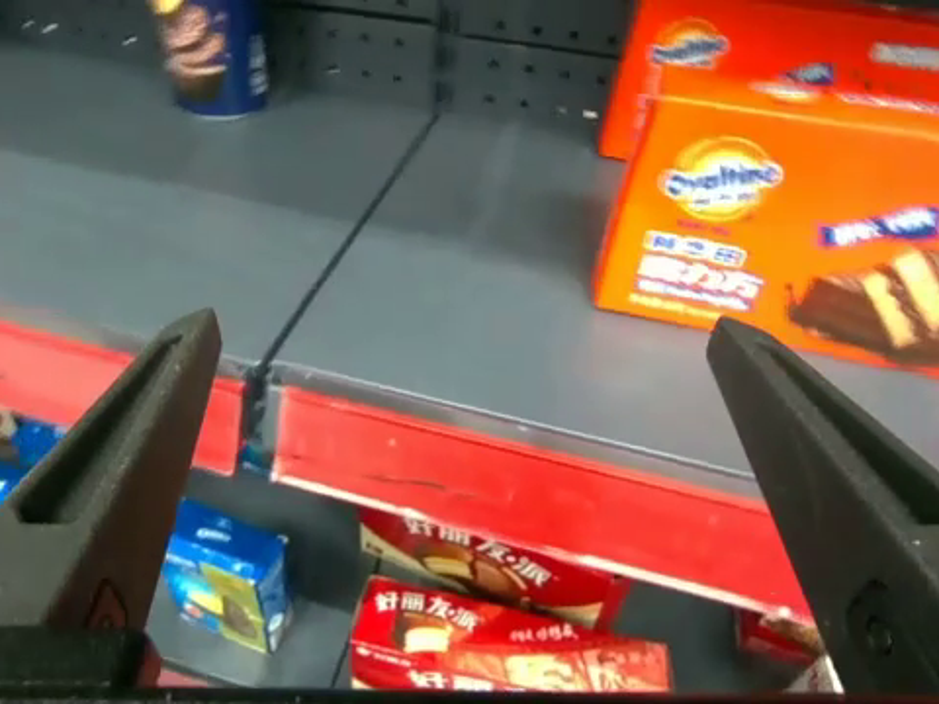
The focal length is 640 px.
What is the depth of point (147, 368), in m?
0.101
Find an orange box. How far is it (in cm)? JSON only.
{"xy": [832, 216], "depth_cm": 25.0}
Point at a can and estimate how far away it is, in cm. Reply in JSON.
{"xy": [227, 49], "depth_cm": 41.4}
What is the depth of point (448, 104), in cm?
47.2
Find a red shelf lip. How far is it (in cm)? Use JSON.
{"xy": [685, 536], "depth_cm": 23.5}
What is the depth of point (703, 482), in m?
0.235
